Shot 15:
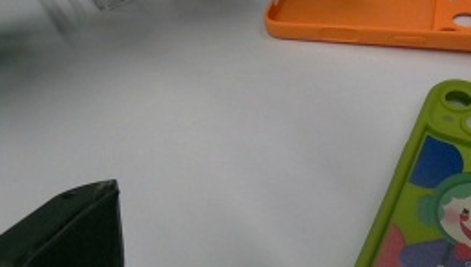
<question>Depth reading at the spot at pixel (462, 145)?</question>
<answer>17.1 cm</answer>
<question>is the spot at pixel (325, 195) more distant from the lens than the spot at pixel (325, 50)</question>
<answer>No</answer>
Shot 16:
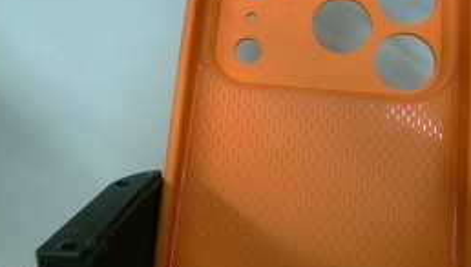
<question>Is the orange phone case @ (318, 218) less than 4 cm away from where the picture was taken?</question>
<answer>No</answer>
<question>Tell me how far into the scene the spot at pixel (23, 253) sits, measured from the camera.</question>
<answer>14.4 cm</answer>
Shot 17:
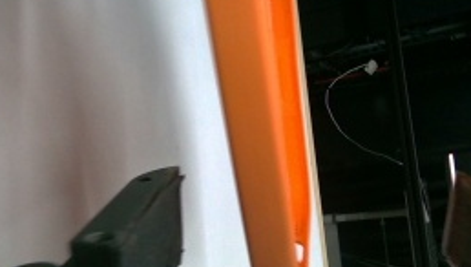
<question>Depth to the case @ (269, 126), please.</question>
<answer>8.5 cm</answer>
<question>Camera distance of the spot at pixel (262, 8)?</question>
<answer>7.1 cm</answer>
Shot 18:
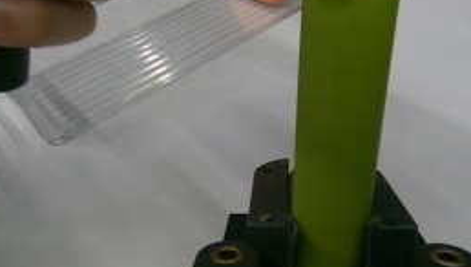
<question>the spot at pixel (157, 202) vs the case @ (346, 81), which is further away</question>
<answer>The spot at pixel (157, 202)</answer>
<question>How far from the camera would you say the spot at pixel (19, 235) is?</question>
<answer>21.9 cm</answer>
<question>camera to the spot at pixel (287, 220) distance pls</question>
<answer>7.6 cm</answer>
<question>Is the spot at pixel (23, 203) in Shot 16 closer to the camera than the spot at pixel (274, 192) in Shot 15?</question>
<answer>Yes</answer>
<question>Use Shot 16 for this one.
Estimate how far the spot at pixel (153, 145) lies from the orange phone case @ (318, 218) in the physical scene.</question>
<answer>7.8 cm</answer>
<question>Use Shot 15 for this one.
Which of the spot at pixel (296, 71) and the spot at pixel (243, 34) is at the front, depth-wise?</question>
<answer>The spot at pixel (296, 71)</answer>
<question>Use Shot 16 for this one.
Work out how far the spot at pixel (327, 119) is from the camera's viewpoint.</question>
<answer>9.1 cm</answer>
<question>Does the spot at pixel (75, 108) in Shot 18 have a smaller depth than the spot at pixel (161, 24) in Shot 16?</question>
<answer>No</answer>
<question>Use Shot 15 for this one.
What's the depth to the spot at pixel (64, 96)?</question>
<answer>27.5 cm</answer>
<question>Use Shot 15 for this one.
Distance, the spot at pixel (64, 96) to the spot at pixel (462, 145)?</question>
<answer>24.0 cm</answer>
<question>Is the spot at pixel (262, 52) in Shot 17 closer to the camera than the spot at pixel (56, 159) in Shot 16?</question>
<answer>Yes</answer>
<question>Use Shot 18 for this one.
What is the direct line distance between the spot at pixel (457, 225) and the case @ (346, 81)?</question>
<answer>15.2 cm</answer>
